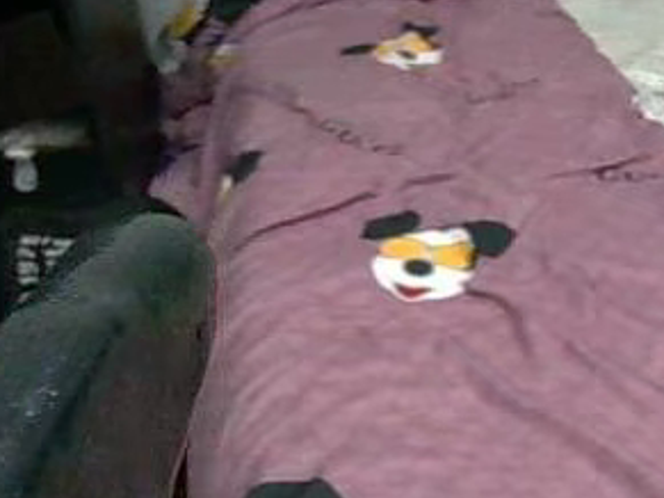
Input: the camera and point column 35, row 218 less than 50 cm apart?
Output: No.
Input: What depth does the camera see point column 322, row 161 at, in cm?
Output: The depth is 95.3 cm.
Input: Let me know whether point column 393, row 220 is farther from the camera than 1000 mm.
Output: No.
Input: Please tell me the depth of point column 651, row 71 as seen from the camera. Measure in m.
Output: Roughly 1.127 m.
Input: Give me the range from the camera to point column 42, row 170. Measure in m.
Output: Around 1.136 m.
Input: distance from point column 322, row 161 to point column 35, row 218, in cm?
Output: approx 37.2 cm
